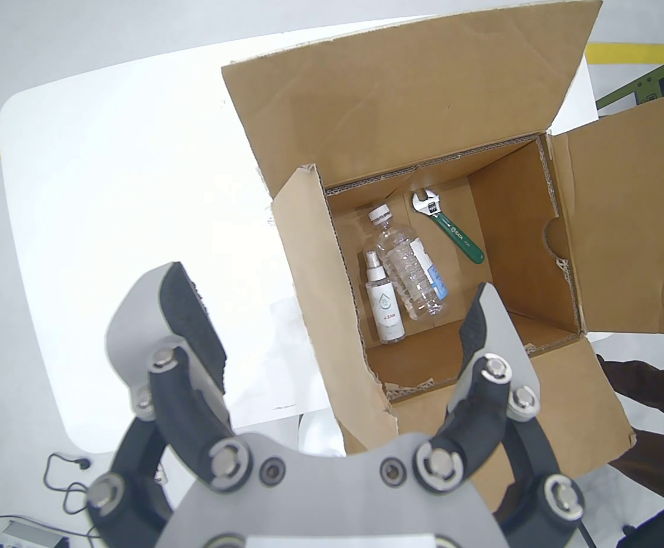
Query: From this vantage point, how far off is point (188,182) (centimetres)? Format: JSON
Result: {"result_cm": 42.6}
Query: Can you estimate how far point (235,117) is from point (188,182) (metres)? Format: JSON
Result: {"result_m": 0.122}
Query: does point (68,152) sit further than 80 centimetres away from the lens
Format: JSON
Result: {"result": false}
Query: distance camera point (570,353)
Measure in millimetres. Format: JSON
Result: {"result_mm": 303}
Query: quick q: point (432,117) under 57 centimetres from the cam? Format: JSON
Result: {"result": true}
